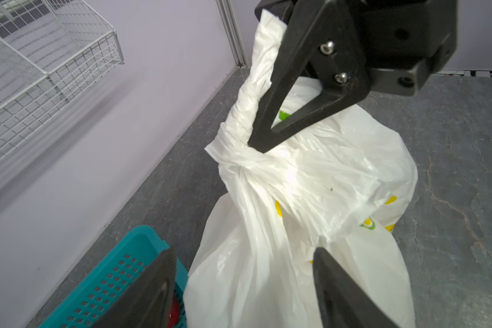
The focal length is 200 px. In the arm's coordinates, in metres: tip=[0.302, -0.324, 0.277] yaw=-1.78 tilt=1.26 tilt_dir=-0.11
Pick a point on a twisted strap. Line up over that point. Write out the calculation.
Twisted strap: at (246, 94)
Where the gripper would land: (248, 273)
Error right in the picture: about 0.019 m
Error up in the picture: about 0.063 m
Picture right, in the arm's axes = (cos(yaw), sin(yaw)) = (cos(-1.78), sin(-1.78)) = (-0.208, -0.978)
Picture up, in the arm's axes = (-sin(yaw), cos(yaw)) = (0.978, -0.208)
Move = error right * picture right + error up * picture up = 0.019 * (-0.208, -0.978) + 0.063 * (0.978, -0.208) = (0.058, -0.032) m
Target = tip + move = (0.302, -0.324) + (0.058, -0.032) = (0.360, -0.356) m
Distance to move = sqrt(0.058^2 + (-0.032)^2) = 0.066 m
Already lined up (within 0.02 m)? 0.066 >= 0.02, so no
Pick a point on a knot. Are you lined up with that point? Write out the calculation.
Knot: at (237, 159)
Where the gripper would land: (248, 273)
Error right in the picture: about 0.006 m (as if seen from straight overhead; perspective puts the point's pixel left of the landing spot)
Error up in the picture: about 0.042 m
Picture right, in the arm's axes = (cos(yaw), sin(yaw)) = (cos(-1.78), sin(-1.78)) = (-0.208, -0.978)
Picture up, in the arm's axes = (-sin(yaw), cos(yaw)) = (0.978, -0.208)
Move = error right * picture right + error up * picture up = 0.006 * (-0.208, -0.978) + 0.042 * (0.978, -0.208) = (0.040, -0.015) m
Target = tip + move = (0.302, -0.324) + (0.040, -0.015) = (0.342, -0.339) m
Distance to move = sqrt(0.040^2 + (-0.015)^2) = 0.043 m
Lined up (within 0.02 m)? 0.043 >= 0.02, so no
